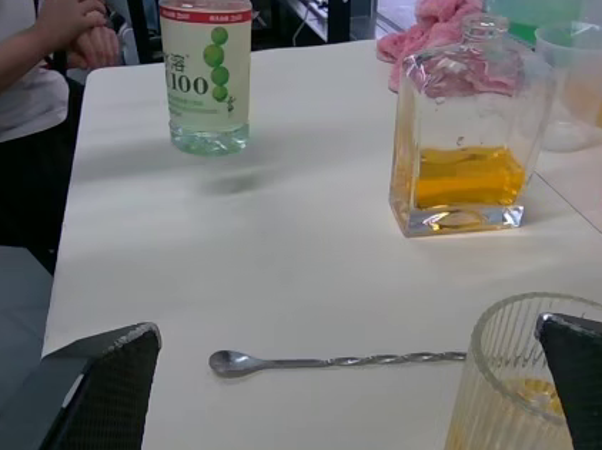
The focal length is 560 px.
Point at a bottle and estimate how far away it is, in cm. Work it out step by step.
Pixel: (206, 6)
Opposite edges: (164, 57), (250, 57)
Apparent span = 250 - 164 = 86 px
Real span: about 6.4 cm
Depth = focal length * real span / apparent span = 560 * 6.4 / 86 = 41.7 cm
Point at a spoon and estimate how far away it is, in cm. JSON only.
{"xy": [231, 365], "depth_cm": 31.8}
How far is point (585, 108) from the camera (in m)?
0.488
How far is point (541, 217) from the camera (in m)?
0.433
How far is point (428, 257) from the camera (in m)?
0.396
